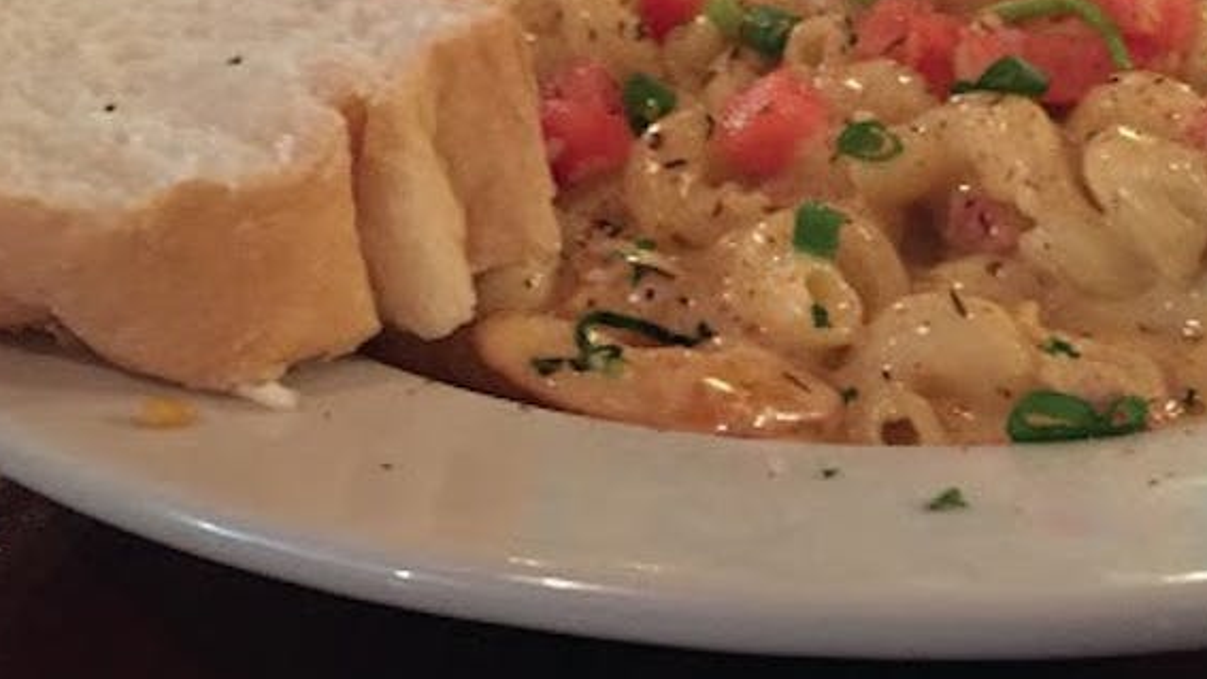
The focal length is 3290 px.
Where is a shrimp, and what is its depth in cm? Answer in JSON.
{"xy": [660, 382], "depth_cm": 40.1}
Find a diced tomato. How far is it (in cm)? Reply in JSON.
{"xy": [1042, 52], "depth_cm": 48.7}
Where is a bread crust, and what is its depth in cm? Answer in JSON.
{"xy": [213, 241], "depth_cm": 38.4}
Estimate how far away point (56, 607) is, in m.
0.391
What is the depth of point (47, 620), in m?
0.389
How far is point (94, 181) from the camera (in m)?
0.393
